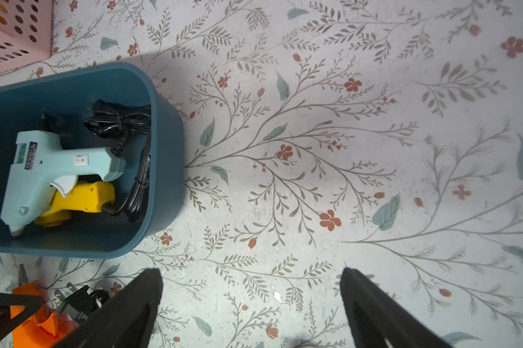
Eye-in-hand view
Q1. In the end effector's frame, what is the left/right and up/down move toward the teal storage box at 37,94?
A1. Left 9.8 inches; up 2.4 inches.

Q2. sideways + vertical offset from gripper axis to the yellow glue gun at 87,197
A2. Left 7.3 inches; down 1.4 inches.

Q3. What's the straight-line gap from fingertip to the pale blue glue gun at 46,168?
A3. About 10.0 inches.

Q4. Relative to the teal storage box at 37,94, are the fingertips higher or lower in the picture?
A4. Lower.

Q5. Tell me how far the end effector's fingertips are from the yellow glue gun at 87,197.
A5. About 8.7 inches.

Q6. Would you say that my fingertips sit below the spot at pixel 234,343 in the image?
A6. No.

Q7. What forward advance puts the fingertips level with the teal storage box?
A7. About 6.8 inches.

